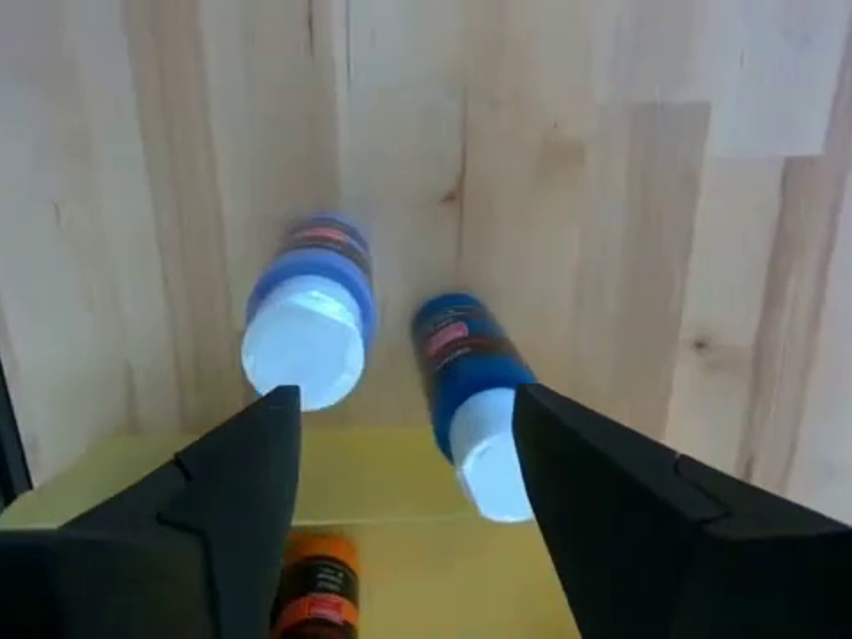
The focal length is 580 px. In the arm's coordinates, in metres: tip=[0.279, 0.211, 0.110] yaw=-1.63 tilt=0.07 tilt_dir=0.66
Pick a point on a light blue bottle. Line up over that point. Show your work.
Light blue bottle: pixel (307, 320)
Going straight down, the gripper lands at: (408, 269)
Gap right in the picture ≈ -0.025 m
Gap up in the picture ≈ 0.012 m (measured in the arm's xy plane; from this camera angle, the point appears below the landing spot)
Picture right, in the arm's axes = (cos(yaw), sin(yaw)) = (cos(-1.63), sin(-1.63)) = (-0.059, -0.998)
Picture up, in the arm's axes = (-sin(yaw), cos(yaw)) = (0.998, -0.059)
Move = gap right * picture right + gap up * picture up = -0.025 * (-0.059, -0.998) + 0.012 * (0.998, -0.059) = (0.013, 0.024) m
New position = tip + move = (0.279, 0.211) + (0.013, 0.024) = (0.292, 0.235) m
Length of the move = sqrt(0.013^2 + 0.024^2) = 0.027 m
Already lined up (within 0.02 m)? 0.027 >= 0.02, so no
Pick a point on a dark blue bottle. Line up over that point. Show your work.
Dark blue bottle: pixel (473, 400)
Going straight down, the gripper lands at: (408, 269)
Gap right in the picture ≈ 0.015 m
Gap up in the picture ≈ -0.015 m
Picture right, in the arm's axes = (cos(yaw), sin(yaw)) = (cos(-1.63), sin(-1.63)) = (-0.059, -0.998)
Picture up, in the arm's axes = (-sin(yaw), cos(yaw)) = (0.998, -0.059)
Move = gap right * picture right + gap up * picture up = 0.015 * (-0.059, -0.998) + (-0.015) * (0.998, -0.059) = (-0.016, -0.014) m
New position = tip + move = (0.279, 0.211) + (-0.016, -0.014) = (0.263, 0.197) m
Length of the move = sqrt((-0.016)^2 + (-0.014)^2) = 0.021 m
Already lined up (within 0.02 m)? 0.021 >= 0.02, so no
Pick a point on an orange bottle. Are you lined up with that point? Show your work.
Orange bottle: pixel (316, 586)
Going straight down, the gripper lands at: (408, 269)
Gap right in the picture ≈ -0.036 m
Gap up in the picture ≈ -0.127 m
Picture right, in the arm's axes = (cos(yaw), sin(yaw)) = (cos(-1.63), sin(-1.63)) = (-0.059, -0.998)
Picture up, in the arm's axes = (-sin(yaw), cos(yaw)) = (0.998, -0.059)
Move = gap right * picture right + gap up * picture up = -0.036 * (-0.059, -0.998) + (-0.127) * (0.998, -0.059) = (-0.125, 0.043) m
New position = tip + move = (0.279, 0.211) + (-0.125, 0.043) = (0.154, 0.254) m
Length of the move = sqrt((-0.125)^2 + 0.043^2) = 0.132 m
Lined up (within 0.02 m)? 0.132 >= 0.02, so no
